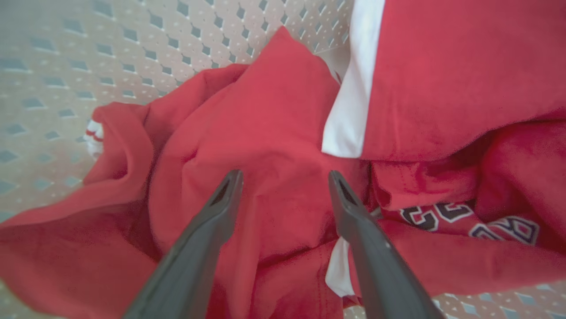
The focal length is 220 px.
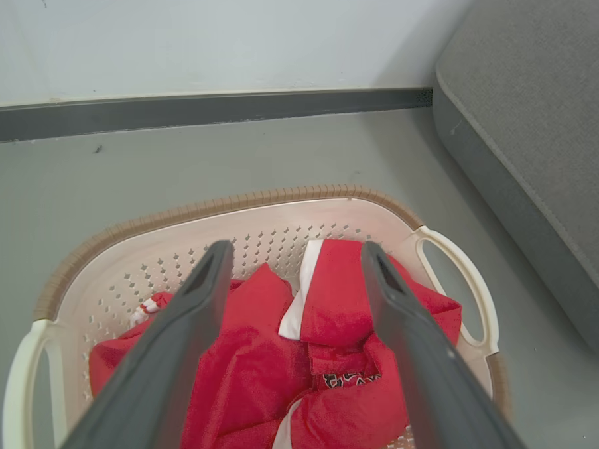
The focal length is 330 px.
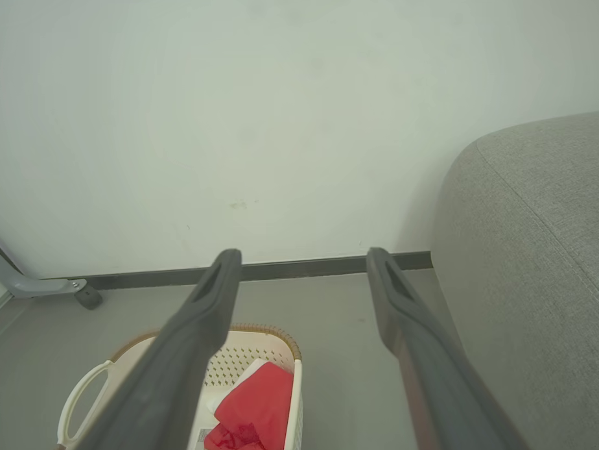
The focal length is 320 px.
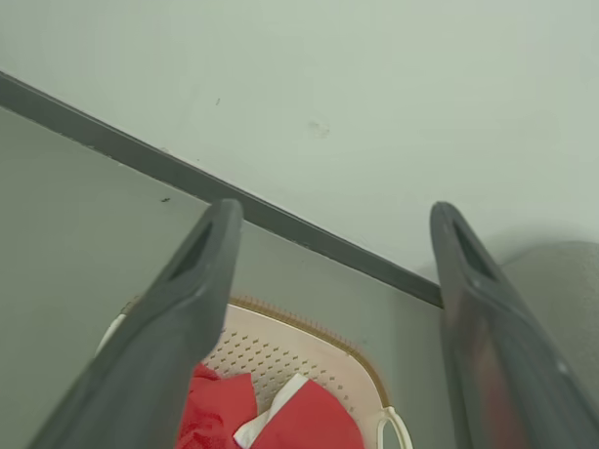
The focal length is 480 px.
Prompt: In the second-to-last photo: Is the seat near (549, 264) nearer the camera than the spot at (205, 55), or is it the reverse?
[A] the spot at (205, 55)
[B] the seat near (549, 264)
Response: B

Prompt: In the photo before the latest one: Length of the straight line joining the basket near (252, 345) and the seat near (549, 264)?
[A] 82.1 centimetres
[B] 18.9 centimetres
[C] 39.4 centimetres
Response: C

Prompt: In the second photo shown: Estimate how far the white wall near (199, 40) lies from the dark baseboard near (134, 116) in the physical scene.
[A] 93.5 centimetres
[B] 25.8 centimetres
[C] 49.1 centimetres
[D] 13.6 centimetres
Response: D

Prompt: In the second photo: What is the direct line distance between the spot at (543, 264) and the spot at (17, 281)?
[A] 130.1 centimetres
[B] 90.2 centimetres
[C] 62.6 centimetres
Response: C

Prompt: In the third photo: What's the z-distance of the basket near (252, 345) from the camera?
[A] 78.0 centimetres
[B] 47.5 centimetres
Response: B

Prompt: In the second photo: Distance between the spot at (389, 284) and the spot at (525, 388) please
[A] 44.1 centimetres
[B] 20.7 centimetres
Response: A

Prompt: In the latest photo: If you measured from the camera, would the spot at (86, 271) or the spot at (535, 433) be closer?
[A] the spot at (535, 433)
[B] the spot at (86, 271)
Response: A

